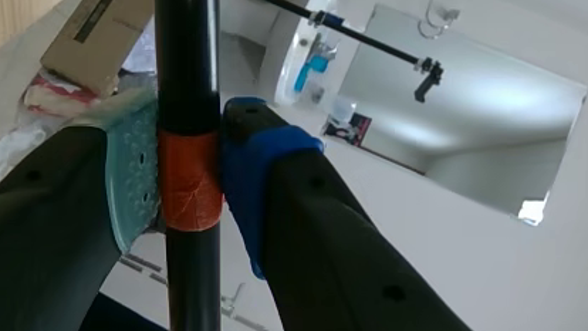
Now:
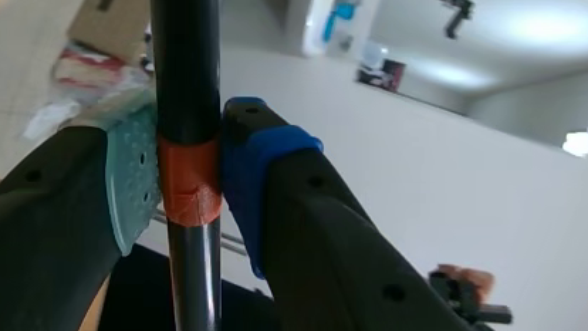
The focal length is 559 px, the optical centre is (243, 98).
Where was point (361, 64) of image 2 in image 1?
[330, 117]
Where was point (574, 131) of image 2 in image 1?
[530, 199]
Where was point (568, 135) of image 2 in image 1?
[525, 203]
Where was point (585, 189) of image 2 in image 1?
[538, 258]
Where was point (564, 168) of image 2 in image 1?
[518, 236]
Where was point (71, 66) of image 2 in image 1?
[41, 93]
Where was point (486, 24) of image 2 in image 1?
[451, 89]
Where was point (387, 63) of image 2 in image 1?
[354, 116]
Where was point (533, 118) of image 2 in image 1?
[491, 184]
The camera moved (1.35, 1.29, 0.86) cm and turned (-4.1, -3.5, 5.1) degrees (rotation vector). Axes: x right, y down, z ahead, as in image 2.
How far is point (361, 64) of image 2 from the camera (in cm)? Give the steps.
Same point in image 1: (330, 117)
Lens distortion: small
Corrected for the turn = (330, 117) rotated by (4.1, 3.5, -5.1) degrees = (365, 68)
Shift in x = 365 − 361 = 4 px, too small to triangulate
Depth ≈ 233.3 cm
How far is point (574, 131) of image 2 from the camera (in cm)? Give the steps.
Same point in image 1: (530, 199)
Lens distortion: small
Corrected for the turn = (530, 199) rotated by (4.1, 3.5, -5.1) degrees = (578, 133)
Shift in x = 578 − 574 = 4 px, too small to triangulate
Depth ≈ 215.2 cm
